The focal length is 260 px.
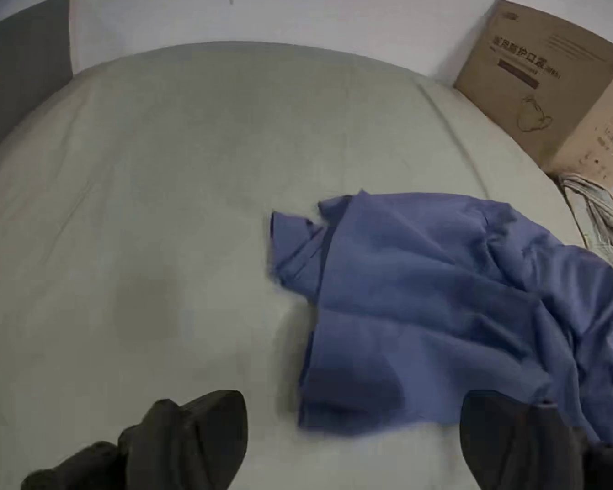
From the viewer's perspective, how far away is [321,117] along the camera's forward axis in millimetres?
342

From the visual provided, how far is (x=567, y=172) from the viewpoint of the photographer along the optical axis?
0.466m

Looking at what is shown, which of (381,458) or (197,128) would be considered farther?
(197,128)

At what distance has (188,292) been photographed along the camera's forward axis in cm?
15.7

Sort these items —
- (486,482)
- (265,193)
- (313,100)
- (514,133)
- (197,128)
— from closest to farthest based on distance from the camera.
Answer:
(486,482), (265,193), (197,128), (313,100), (514,133)

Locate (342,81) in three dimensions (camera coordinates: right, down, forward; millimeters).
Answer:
(60, -351, 488)

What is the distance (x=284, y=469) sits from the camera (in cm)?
10.1

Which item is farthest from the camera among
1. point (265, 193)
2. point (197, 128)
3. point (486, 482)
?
point (197, 128)

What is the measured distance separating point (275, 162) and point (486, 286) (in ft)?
0.768

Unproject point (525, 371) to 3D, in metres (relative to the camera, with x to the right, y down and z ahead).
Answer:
(0.152, 0.086, 0.121)

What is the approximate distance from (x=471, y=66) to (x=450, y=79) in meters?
0.112

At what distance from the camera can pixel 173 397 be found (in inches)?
4.54

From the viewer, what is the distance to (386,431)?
0.387 feet

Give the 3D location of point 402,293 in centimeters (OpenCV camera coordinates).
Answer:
(6.3, 3.1, 16.0)

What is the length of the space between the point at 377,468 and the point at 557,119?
35.04 inches

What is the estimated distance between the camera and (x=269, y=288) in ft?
0.546

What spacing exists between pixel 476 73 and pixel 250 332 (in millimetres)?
1167

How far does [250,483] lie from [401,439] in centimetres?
9.0

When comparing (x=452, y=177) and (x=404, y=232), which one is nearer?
(x=404, y=232)

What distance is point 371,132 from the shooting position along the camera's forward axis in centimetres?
33.7

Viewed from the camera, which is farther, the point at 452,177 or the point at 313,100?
the point at 313,100

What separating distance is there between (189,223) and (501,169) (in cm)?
50.7

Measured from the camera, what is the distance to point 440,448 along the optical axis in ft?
0.363
